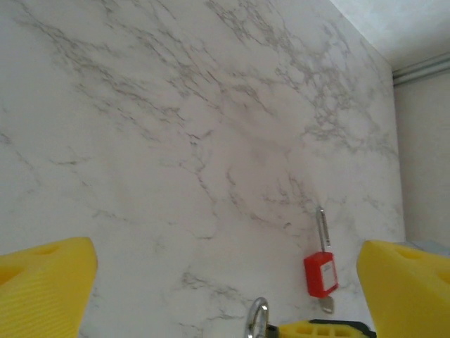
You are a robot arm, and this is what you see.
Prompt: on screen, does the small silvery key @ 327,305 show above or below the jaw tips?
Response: The small silvery key @ 327,305 appears below the jaw tips in the picture.

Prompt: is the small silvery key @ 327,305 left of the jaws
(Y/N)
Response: N

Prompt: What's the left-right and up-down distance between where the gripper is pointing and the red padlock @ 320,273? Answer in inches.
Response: To aim the arm at the red padlock @ 320,273, jog it 4 in right and 8 in down.

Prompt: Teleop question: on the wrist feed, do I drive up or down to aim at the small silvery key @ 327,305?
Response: From the wrist cam's viewpoint, getting the tool on the small silvery key @ 327,305 means going down.

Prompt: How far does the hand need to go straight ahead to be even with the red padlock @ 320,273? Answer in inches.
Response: The gripper's remaining advance to be level with the red padlock @ 320,273 is 6 in.

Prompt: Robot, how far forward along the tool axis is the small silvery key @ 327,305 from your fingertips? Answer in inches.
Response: Depth-wise, along the approach, the small silvery key @ 327,305 lies in front of the fingers by 6 in.

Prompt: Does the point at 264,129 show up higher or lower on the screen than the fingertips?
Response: In the photo, the point at 264,129 appears higher than the fingertips.

